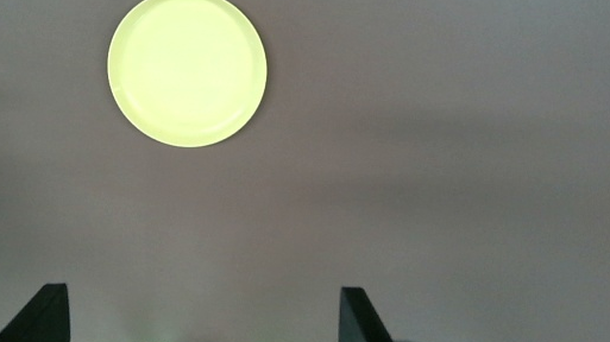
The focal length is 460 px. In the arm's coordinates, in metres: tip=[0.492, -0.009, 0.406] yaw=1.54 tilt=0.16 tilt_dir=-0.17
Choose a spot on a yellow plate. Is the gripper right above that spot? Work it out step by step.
Yellow plate: at (187, 69)
Spot straight below the gripper: (234, 89)
Error right in the picture ≈ -0.056 m
Error up in the picture ≈ 0.025 m
Picture right, in the arm's axes = (cos(yaw), sin(yaw)) = (cos(1.54), sin(1.54)) = (0.031, 1.000)
Picture up, in the arm's axes = (-sin(yaw), cos(yaw)) = (-1.000, 0.031)
Move = error right × picture right + error up × picture up = -0.056 × (0.031, 1.000) + 0.025 × (-1.000, 0.031) = (-0.027, -0.055) m
New position = tip + move = (0.492, -0.009) + (-0.027, -0.055) = (0.465, -0.064) m
Distance to move = √((-0.027)² + (-0.055)²) = 0.061 m
Lined up (within 0.02 m)? 0.061 ≥ 0.02, so no
